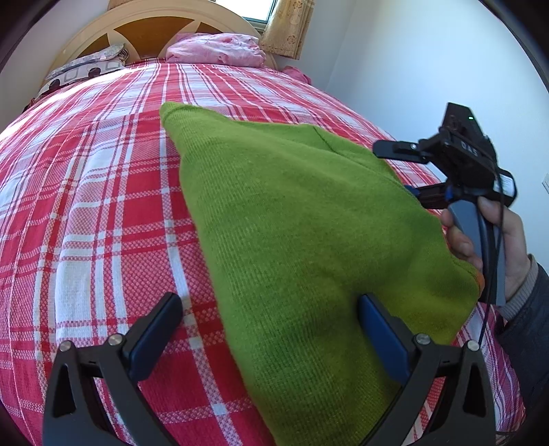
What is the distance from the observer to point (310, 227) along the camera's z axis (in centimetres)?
10.1

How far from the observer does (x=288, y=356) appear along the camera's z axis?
0.225 feet

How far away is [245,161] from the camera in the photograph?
0.363ft

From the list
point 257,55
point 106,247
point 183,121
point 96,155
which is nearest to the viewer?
point 106,247

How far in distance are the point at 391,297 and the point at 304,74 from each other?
1.737m

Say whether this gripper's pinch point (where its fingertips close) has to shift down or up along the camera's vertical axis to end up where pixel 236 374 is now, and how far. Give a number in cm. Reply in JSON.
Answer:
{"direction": "down", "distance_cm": 3.7}

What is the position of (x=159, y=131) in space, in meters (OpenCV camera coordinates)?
(-0.140, -0.133, 0.221)

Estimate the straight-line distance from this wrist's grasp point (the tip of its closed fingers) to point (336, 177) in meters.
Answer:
0.090

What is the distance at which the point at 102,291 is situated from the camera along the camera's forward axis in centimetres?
9.4

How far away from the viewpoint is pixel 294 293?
7.9cm

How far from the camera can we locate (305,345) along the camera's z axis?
0.233ft

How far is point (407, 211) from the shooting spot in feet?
0.474

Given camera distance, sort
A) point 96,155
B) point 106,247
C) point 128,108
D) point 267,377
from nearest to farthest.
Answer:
point 267,377, point 106,247, point 96,155, point 128,108

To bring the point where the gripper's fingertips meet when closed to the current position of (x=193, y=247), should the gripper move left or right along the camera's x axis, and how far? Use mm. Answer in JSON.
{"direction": "left", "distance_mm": 49}

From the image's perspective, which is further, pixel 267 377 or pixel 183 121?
pixel 183 121

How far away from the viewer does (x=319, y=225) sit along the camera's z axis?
10.5 centimetres

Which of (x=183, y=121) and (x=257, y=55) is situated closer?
(x=183, y=121)

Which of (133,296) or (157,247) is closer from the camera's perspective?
(133,296)

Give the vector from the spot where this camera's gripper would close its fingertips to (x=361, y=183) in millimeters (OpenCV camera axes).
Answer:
(72, -75, 17)

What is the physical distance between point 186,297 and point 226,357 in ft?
0.132

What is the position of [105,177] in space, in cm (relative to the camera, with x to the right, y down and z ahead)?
(-15.8, -5.6, 15.3)

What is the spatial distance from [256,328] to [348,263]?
5.9 centimetres

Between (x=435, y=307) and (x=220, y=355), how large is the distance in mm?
147

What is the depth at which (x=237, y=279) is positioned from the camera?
0.273 feet

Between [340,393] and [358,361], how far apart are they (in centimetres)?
2.2

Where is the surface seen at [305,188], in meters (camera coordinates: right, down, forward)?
(0.022, -0.027, 0.118)
